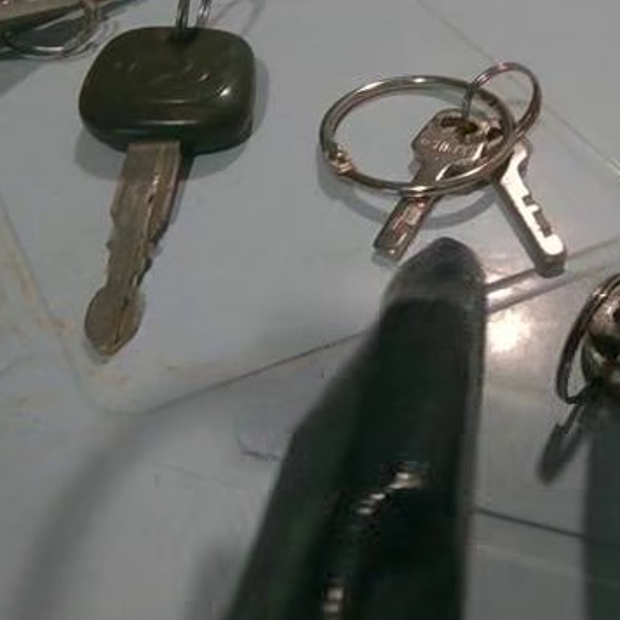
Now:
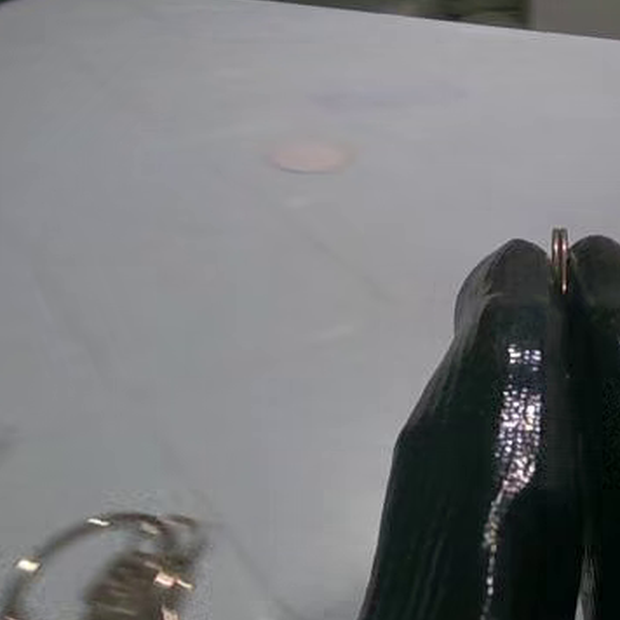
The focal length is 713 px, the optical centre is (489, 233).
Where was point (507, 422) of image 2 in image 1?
moved
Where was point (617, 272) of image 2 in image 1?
on the gripper
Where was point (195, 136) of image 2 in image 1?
out of view
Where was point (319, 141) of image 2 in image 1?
out of view
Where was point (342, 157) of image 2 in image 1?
out of view
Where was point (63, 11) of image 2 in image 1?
out of view
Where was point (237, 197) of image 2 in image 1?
out of view
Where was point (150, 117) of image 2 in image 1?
out of view
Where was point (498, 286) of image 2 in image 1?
on the gripper
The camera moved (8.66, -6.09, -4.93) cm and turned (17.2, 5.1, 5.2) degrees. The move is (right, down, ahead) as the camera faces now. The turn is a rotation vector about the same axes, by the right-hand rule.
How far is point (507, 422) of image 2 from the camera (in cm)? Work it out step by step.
Same point in image 1: it moved, so can't triangulate
Depth by eye ≈ 6.2 cm
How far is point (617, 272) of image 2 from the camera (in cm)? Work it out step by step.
Same point in image 1: it moves with the camera, so can't triangulate
Depth by eye ≈ 8.7 cm
